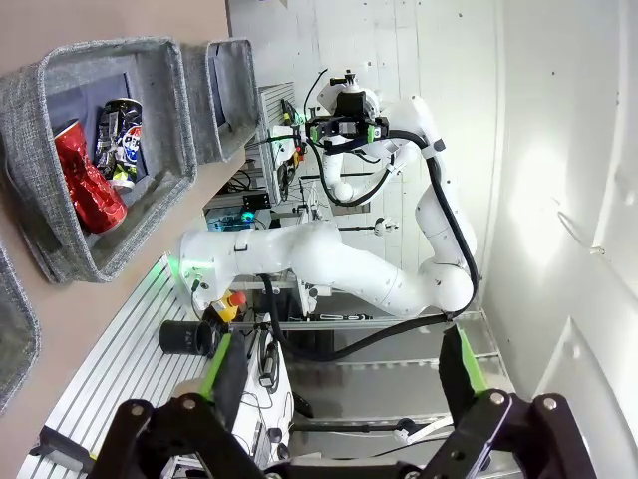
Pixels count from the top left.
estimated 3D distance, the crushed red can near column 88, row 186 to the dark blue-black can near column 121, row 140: 9 cm.
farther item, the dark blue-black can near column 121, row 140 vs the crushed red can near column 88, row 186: The dark blue-black can.
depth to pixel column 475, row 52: 287 cm.
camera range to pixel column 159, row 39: 37 cm.
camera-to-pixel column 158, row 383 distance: 71 cm.
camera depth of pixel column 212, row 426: 9 cm.
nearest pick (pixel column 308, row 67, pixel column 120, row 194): Pixel column 120, row 194.
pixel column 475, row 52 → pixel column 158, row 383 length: 352 cm.
